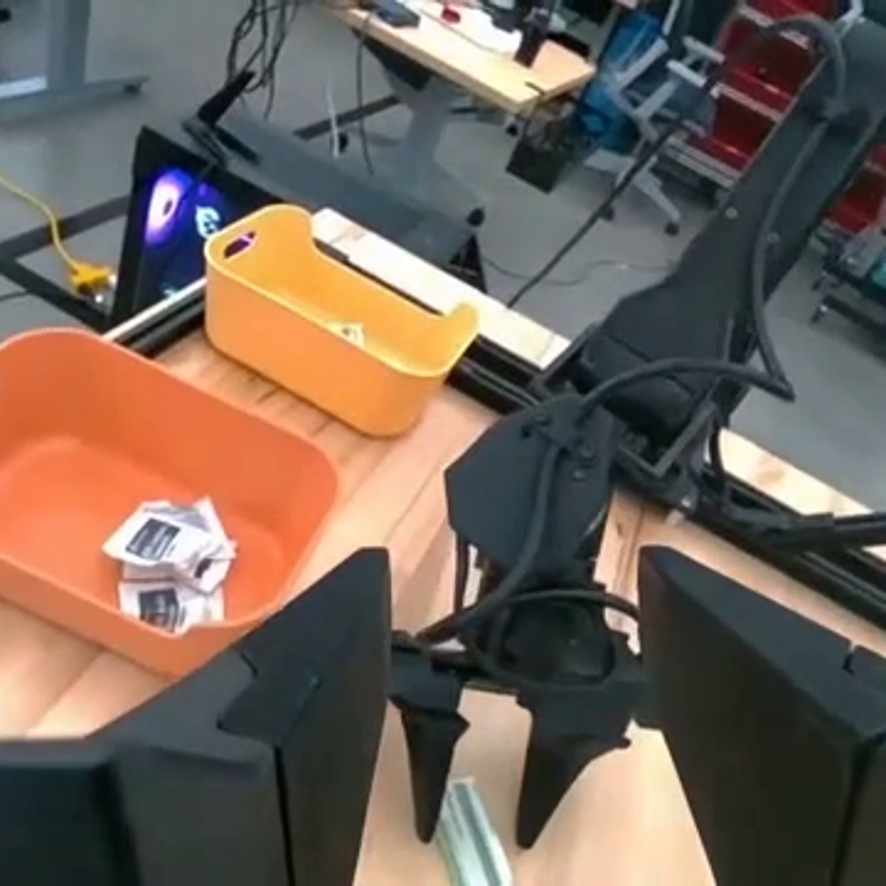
In gripper-forward terms, how far away is the orange bin at column 65, row 431 from the tips?
(a) 0.73 metres
(b) 0.18 metres
(c) 0.36 metres
(d) 0.09 metres
Answer: c
Compute the lateral displacement of the orange bin at column 65, row 431 from the center of the fingertips.
(a) 0.24 metres left
(b) 0.24 metres right
Answer: a
